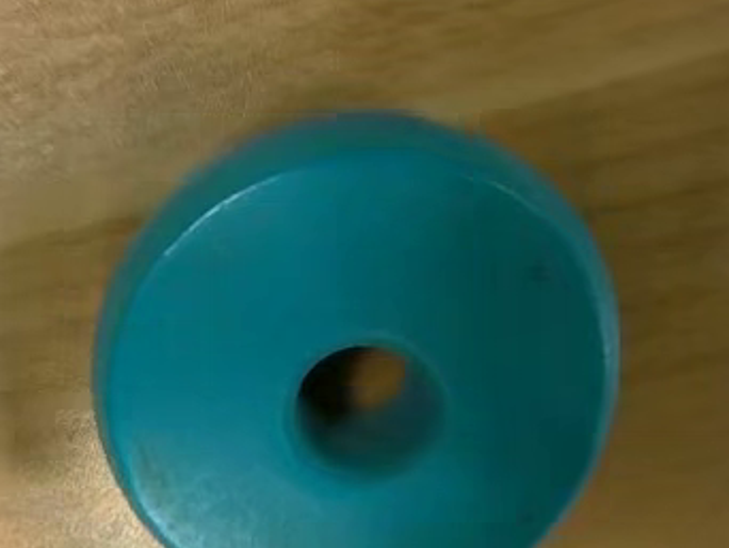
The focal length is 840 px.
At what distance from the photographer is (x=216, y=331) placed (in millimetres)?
87

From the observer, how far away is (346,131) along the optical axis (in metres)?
0.09

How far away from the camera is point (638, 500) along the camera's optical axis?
4.78 inches

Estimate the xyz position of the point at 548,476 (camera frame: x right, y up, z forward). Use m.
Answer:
(0.021, -0.024, 0.096)

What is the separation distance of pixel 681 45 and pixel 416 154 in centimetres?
4.0

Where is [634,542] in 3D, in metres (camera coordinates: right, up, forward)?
(0.041, -0.041, 0.124)

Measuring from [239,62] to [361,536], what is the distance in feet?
0.19

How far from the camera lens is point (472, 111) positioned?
0.336 ft

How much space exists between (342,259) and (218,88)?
0.03 m

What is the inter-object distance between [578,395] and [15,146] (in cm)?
7.1

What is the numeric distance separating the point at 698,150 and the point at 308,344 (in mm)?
56

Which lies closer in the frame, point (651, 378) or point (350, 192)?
point (350, 192)

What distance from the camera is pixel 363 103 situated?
0.10m

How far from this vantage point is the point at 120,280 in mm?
90

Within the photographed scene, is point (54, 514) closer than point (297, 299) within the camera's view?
No

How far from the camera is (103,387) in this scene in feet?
0.29

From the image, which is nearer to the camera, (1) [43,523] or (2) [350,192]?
(2) [350,192]

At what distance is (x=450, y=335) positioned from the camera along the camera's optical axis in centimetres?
9.0

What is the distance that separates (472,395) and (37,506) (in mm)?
64

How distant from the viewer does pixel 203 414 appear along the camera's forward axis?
89mm

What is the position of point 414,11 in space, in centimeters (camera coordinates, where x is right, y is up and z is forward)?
(0.6, 3.0, 9.8)
